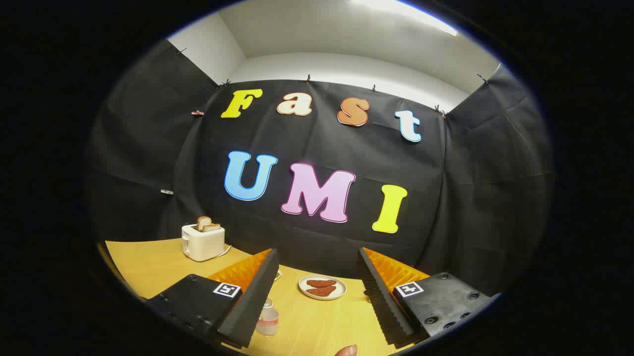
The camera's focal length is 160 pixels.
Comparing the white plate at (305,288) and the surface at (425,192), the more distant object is the surface at (425,192).
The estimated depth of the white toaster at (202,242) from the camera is 49.4 cm.
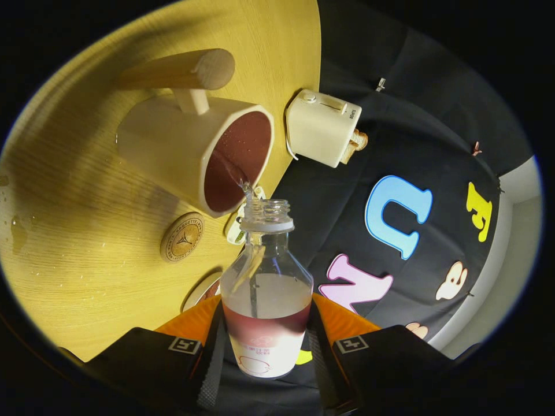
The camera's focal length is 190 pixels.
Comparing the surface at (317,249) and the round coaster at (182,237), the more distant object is the surface at (317,249).
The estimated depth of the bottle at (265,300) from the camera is 9.4 cm.
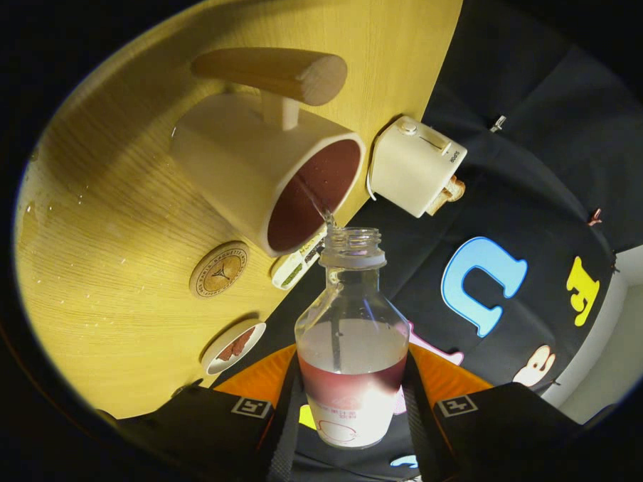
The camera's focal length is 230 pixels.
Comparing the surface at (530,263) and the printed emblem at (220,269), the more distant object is the surface at (530,263).
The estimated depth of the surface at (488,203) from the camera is 65.9 cm.
